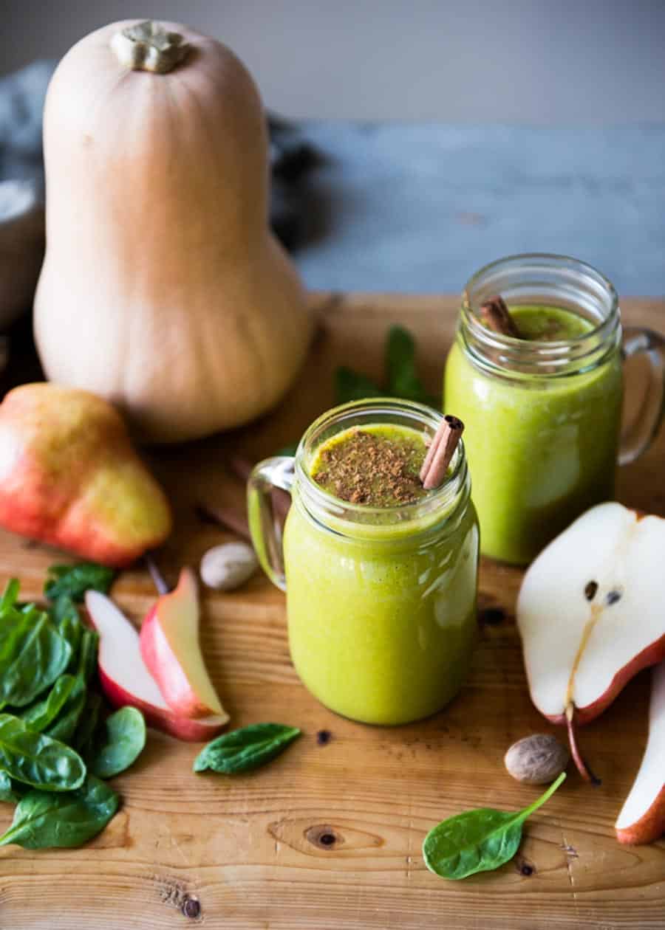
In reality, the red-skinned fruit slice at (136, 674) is 0.8 in wide.
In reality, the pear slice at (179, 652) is 1.0 in wide.
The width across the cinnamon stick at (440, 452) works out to 0.4 in.
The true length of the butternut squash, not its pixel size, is 7.6 in.
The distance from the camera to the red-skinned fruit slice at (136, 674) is 29.5 in.
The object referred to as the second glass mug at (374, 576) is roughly 5.1 in long.
